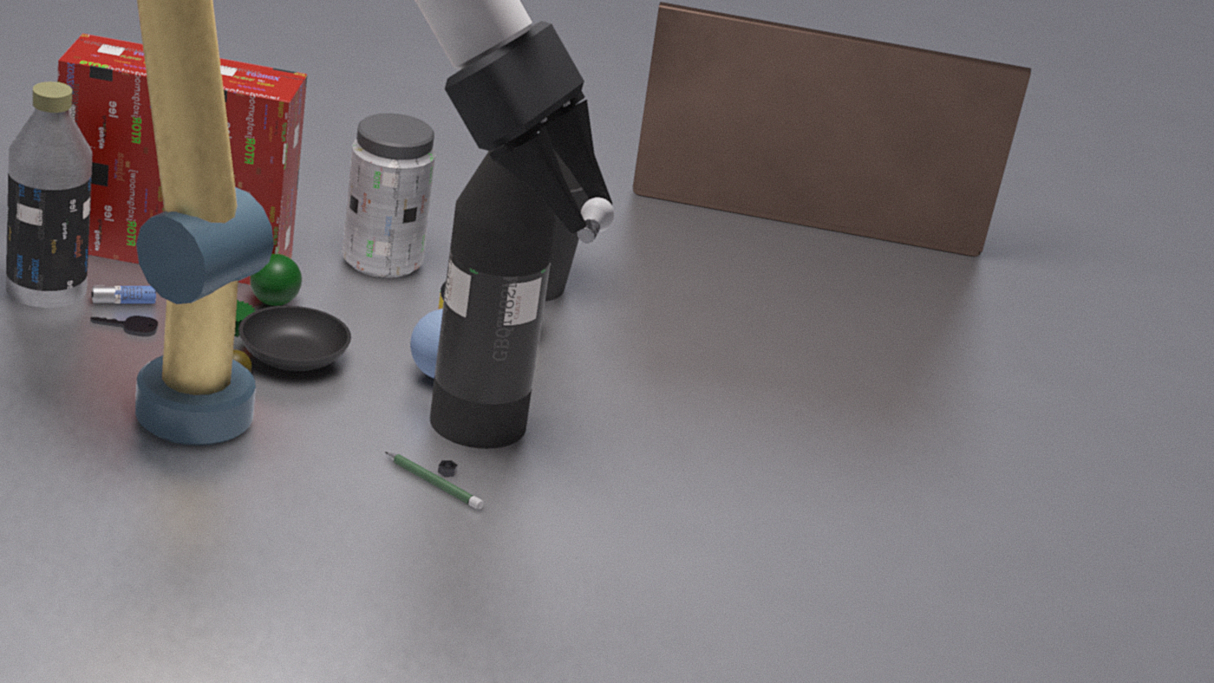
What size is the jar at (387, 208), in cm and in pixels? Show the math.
Physical size ≈ 13.9 cm
Opposite edges: (381, 277), (397, 114)
Apparent size = √((397 - 381)² + (277 - 114)²) = 164 px
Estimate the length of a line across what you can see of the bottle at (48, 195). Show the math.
Physical size ≈ 18.4 cm
Opposite edges: (46, 307), (51, 82)
Apparent size = √((51 - 46)² + (307 - 82)²) = 225 px
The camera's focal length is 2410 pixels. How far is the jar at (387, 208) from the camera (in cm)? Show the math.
Depth = focal length × physical size / apparent size = 2410 × 13.9 / 164 = 204.3 cm
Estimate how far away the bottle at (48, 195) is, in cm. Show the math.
Depth = focal length × physical size / apparent size = 2410 × 18.4 / 225 = 197.1 cm
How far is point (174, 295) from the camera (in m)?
1.74
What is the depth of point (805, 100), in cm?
217.9
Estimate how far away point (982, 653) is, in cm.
170.1
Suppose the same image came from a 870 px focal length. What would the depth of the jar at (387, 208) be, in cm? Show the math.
Depth = focal length × physical size / apparent size = 870 × 13.9 / 164 = 73.7 cm
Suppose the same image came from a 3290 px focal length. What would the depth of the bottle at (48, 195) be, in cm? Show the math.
Depth = focal length × physical size / apparent size = 3290 × 18.4 / 225 = 269.0 cm
